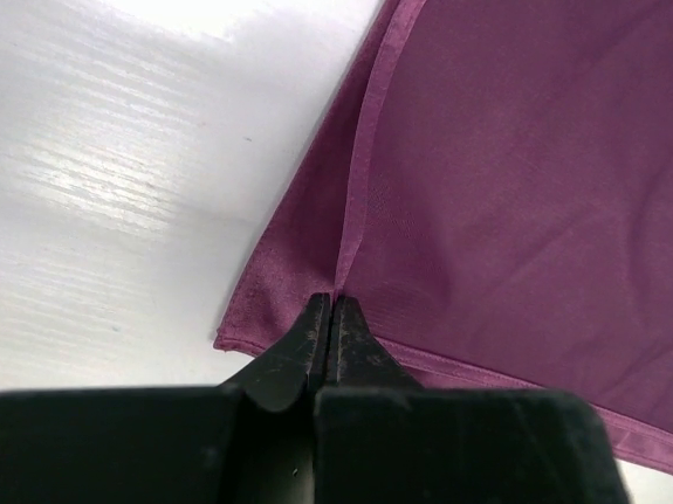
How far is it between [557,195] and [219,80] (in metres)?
0.147

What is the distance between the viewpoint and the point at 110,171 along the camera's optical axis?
0.160m

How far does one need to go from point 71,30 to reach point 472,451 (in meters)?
0.165

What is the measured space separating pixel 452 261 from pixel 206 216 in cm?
10.4

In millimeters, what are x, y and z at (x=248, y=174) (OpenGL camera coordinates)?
(-32, 28, -168)

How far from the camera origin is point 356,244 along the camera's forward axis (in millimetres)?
187

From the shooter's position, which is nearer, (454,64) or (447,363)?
(454,64)

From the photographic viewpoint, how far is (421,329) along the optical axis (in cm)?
21.0

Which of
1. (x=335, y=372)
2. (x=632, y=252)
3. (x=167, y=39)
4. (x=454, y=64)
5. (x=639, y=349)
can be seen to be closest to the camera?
(x=335, y=372)

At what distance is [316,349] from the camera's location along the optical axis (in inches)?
3.83

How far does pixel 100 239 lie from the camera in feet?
0.551

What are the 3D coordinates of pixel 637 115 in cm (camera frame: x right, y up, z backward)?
(12.9, 5.8, -18.9)

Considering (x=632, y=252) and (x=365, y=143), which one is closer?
(x=365, y=143)

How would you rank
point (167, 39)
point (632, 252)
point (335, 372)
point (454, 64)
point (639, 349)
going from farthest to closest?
1. point (639, 349)
2. point (632, 252)
3. point (454, 64)
4. point (167, 39)
5. point (335, 372)

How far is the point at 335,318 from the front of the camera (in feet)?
0.394

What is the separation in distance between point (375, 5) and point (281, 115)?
48mm

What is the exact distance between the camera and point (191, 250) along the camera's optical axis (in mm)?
176

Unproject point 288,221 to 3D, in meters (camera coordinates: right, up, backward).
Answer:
(-0.018, 0.012, -0.177)

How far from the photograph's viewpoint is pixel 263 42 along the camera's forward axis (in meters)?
0.152

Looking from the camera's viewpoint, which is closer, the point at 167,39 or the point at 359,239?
the point at 167,39

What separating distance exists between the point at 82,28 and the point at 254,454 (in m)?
0.147

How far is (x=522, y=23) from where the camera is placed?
0.166 meters

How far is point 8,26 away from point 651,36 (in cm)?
22.7
